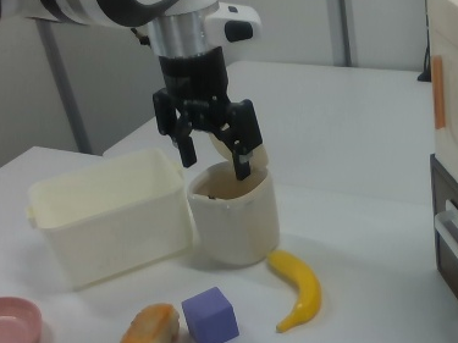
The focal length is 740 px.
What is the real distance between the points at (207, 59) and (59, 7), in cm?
16.9
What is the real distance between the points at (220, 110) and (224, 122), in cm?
2.7
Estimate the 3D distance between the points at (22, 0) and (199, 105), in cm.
22.6
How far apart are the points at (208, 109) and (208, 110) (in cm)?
0.2
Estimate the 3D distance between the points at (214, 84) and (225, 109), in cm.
3.3
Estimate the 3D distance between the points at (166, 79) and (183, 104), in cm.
4.9
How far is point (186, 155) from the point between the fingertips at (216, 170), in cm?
4.7
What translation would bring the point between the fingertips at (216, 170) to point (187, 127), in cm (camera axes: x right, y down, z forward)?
-3.5, -5.3, -1.9
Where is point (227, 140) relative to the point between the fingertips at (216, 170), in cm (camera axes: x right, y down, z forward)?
2.2, -3.1, -5.9
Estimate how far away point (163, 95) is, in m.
0.936
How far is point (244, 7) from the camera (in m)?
0.873
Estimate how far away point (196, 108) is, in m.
0.906
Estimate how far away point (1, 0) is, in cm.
74.2
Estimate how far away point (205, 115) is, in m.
0.895
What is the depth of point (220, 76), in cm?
87.7
